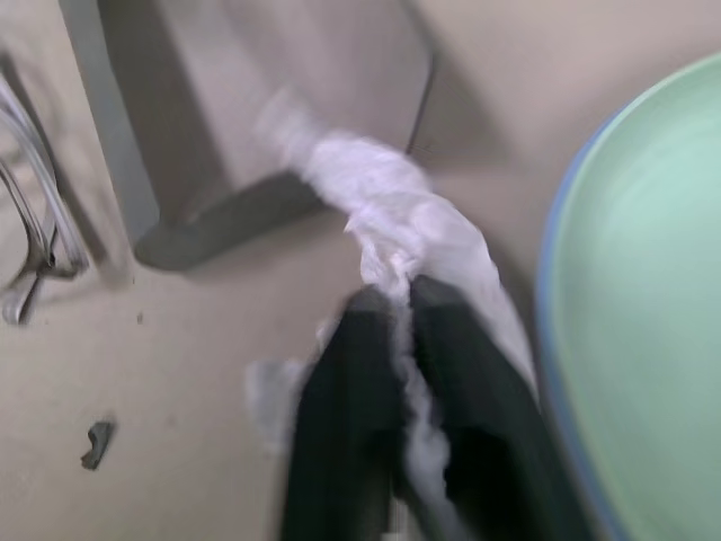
What's the as-the-crow-flies distance from pixel (94, 242) to the crumpled white tissue at (394, 225)? Measure in centimeters. Digits only.
11.6
Hey, which is nearer the camera, pixel (26, 420) or the crumpled white tissue at (394, 225)?
crumpled white tissue at (394, 225)
What's the distance to pixel (643, 276) from the camera position? Measure in centimeters. Digits only.
13.3
Can you tell how far pixel (455, 58) is from the camera? Measure in centimeters. Digits only.
17.7
Guess how far pixel (497, 184) is from the lens. Measure in centimeters. Digits only.
15.2
From the camera, how far is pixel (94, 242)? Measure in centimeters. Digits only.
15.7
Say how far pixel (455, 58) is from pixel (26, 420). Measure in centimeters. Digits only.
19.9
